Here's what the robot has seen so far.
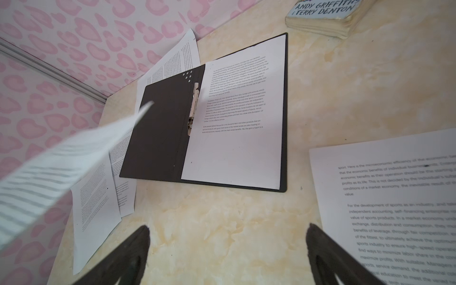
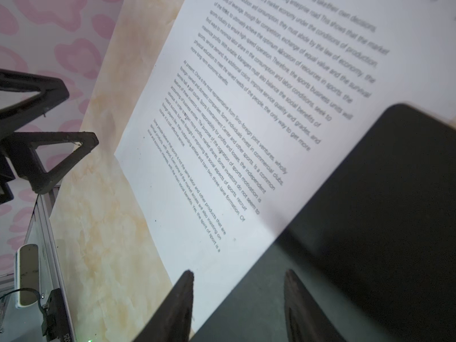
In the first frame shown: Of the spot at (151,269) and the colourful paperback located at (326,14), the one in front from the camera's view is the colourful paperback located at (326,14).
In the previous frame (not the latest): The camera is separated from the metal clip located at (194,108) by 14.7in.
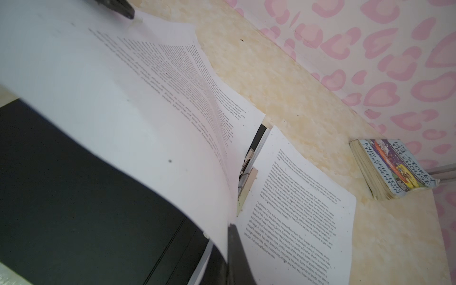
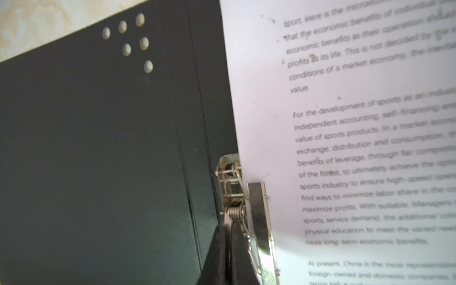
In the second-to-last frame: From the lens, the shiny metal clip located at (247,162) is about 10.2in away.
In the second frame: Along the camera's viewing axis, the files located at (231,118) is 5.8in out.
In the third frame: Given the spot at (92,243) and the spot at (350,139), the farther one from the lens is the spot at (350,139).
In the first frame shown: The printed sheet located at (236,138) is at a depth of 12.2in.
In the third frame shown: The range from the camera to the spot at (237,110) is 11.8in.
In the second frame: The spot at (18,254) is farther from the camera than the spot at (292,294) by 12.1in.
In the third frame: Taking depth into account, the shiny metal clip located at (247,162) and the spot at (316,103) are 10.7in apart.
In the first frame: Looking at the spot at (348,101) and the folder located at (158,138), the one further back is the folder located at (158,138).
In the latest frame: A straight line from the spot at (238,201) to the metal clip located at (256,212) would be 0.5in long.
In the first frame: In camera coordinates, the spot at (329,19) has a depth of 10.2in.
